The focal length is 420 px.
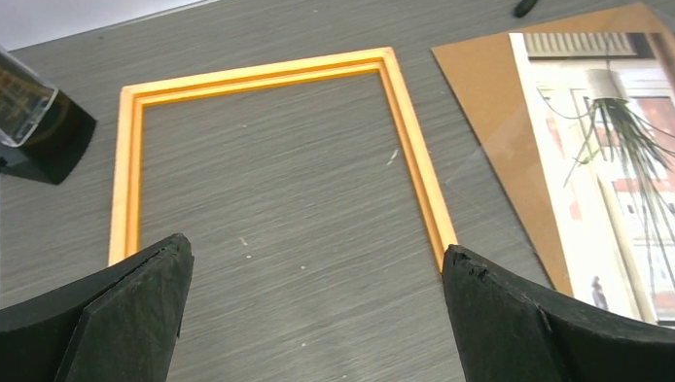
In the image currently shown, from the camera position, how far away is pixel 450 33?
1.833ft

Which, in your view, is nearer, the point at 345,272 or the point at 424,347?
the point at 424,347

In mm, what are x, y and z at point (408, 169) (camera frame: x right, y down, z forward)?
(78, -23, 463)

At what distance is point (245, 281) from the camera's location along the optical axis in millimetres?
405

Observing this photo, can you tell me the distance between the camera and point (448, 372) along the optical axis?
1.205ft

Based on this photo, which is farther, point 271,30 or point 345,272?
point 271,30

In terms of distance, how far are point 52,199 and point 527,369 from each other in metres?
0.500

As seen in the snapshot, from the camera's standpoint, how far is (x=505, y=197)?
0.447m

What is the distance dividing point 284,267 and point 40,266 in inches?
9.70

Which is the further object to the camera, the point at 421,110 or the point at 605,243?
the point at 421,110

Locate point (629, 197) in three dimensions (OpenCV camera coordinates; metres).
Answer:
(0.303, 0.007, 0.442)

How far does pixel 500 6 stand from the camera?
583 millimetres

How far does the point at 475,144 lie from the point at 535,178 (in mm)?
73

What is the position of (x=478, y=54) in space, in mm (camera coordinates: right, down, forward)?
(177, -172, 539)

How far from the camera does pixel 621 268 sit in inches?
16.02

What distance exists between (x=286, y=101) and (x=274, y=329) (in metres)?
0.265

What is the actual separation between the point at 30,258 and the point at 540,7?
689 millimetres

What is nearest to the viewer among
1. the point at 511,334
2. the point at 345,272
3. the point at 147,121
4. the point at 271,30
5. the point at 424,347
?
the point at 511,334

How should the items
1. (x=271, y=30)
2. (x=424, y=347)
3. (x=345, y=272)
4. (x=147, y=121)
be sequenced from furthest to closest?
(x=271, y=30), (x=147, y=121), (x=345, y=272), (x=424, y=347)

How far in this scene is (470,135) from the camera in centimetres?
48.4

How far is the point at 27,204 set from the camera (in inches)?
17.36

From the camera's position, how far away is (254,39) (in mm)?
556

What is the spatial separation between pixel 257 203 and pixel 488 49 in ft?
1.159
